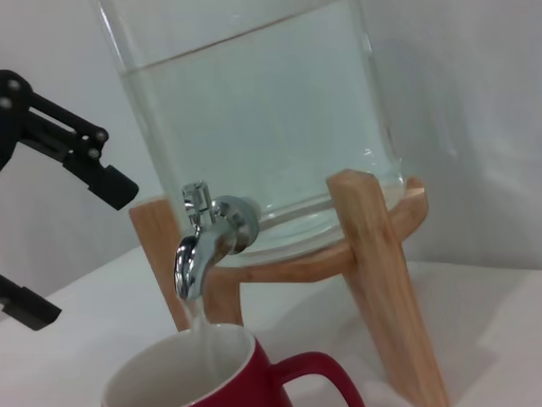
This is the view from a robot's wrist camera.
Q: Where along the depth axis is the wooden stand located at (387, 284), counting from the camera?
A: roughly 33.5 cm
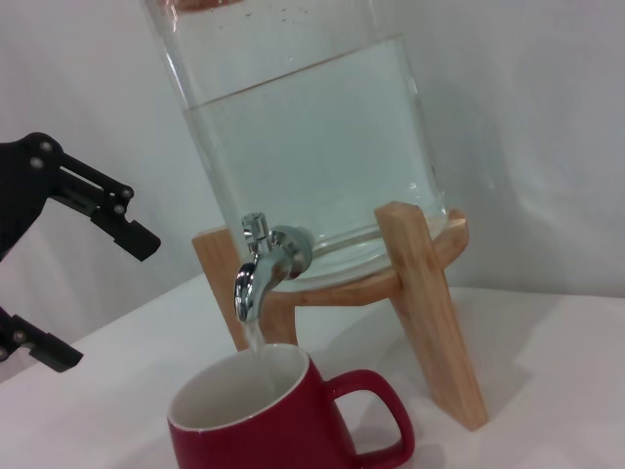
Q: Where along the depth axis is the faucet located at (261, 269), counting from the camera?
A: roughly 33.7 cm
